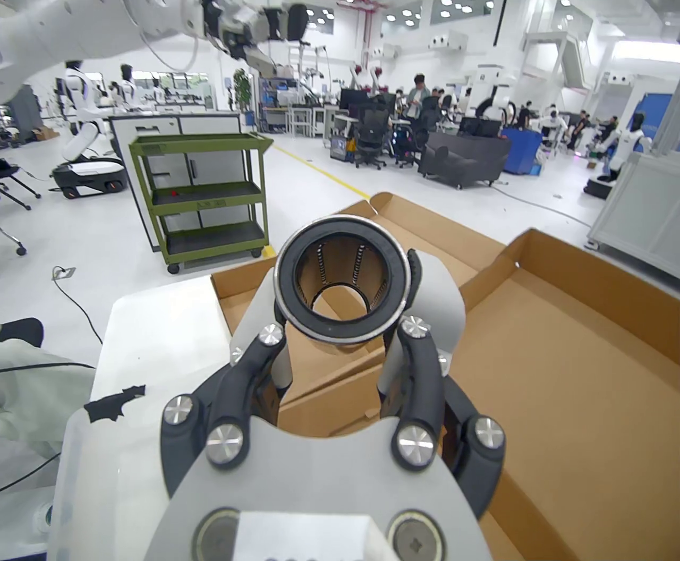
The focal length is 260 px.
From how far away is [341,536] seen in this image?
42 mm

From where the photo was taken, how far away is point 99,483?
0.899 feet

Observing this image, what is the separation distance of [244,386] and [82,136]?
3678 mm

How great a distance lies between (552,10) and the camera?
3.94 metres

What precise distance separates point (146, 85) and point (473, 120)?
538.2cm

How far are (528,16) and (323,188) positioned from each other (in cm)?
530.5

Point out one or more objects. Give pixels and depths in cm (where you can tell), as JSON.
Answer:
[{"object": "steel bearing sleeve", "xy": [343, 284]}, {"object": "green cart", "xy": [201, 197], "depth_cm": 143.8}]

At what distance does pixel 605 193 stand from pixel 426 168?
2.13 metres

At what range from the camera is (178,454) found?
0.203ft

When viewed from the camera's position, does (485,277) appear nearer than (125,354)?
Yes

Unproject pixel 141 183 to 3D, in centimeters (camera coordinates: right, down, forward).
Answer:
(-98.7, -43.8, 126.9)

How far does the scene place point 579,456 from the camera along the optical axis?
21.5 cm

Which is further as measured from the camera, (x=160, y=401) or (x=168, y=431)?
(x=160, y=401)

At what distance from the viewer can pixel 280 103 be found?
15.800 ft

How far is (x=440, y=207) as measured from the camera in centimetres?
239.6

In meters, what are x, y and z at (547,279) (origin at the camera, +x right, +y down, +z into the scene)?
(0.272, 0.014, 0.307)

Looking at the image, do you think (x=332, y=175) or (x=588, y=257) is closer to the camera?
(x=588, y=257)

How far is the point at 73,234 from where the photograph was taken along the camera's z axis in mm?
1884
